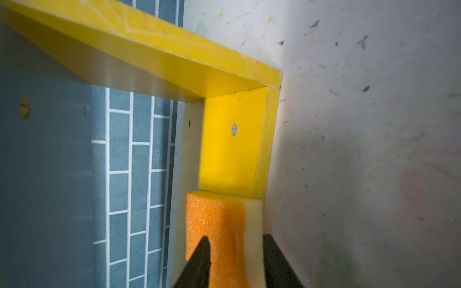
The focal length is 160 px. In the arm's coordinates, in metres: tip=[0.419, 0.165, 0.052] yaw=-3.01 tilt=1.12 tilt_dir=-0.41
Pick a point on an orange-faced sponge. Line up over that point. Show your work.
Orange-faced sponge: at (223, 217)
Where the gripper would land: (238, 241)
Error right in the image ≈ -0.013 m
Error up in the image ≈ 0.011 m
Image right, in the arm's axes = (cos(yaw), sin(yaw)) = (cos(-3.01), sin(-3.01)) = (-0.991, -0.131)
Image up, in the arm's axes = (-sin(yaw), cos(yaw)) = (0.131, -0.991)
Move = error right × image right + error up × image up = -0.013 × (-0.991, -0.131) + 0.011 × (0.131, -0.991) = (0.014, -0.009) m
New position = tip + move = (0.419, 0.165) + (0.014, -0.009) = (0.433, 0.156) m
Length of the move = √(0.014² + (-0.009)²) = 0.017 m
Lined up before moving (within 0.02 m)? 0.017 < 0.02, so yes
